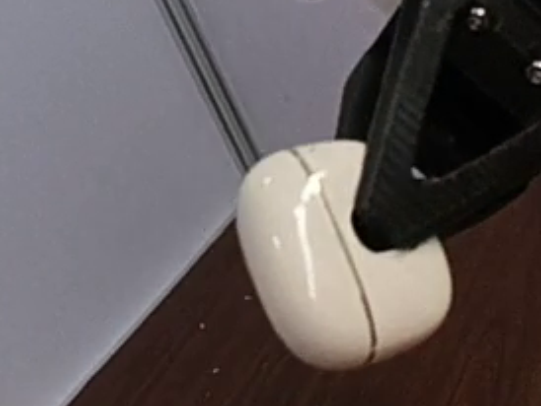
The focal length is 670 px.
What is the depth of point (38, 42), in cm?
75.3
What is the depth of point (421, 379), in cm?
49.3
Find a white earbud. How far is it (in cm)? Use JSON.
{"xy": [344, 304], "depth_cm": 13.2}
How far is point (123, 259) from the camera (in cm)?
79.4
